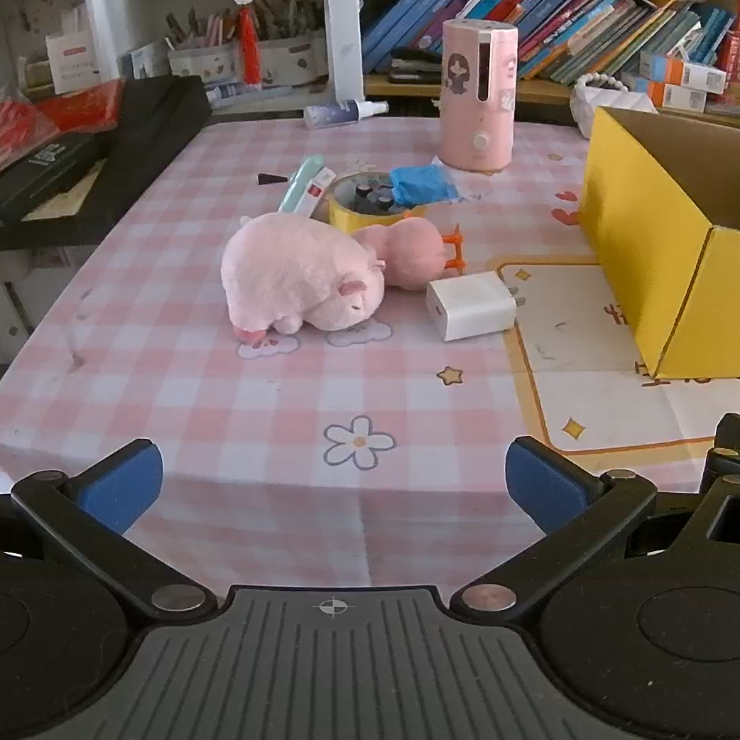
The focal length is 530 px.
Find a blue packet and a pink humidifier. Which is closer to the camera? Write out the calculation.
Blue packet: pixel (423, 184), depth ≈ 40.6 cm
Pink humidifier: pixel (478, 95), depth ≈ 50.3 cm
Comparison: 40.6 < 50.3
Closer: blue packet
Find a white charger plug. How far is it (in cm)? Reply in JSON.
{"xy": [471, 305], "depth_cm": 34.0}
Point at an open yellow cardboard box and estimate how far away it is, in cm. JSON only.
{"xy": [711, 280], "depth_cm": 25.8}
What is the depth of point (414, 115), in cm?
74.1
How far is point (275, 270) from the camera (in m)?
0.328
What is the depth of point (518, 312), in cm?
37.0
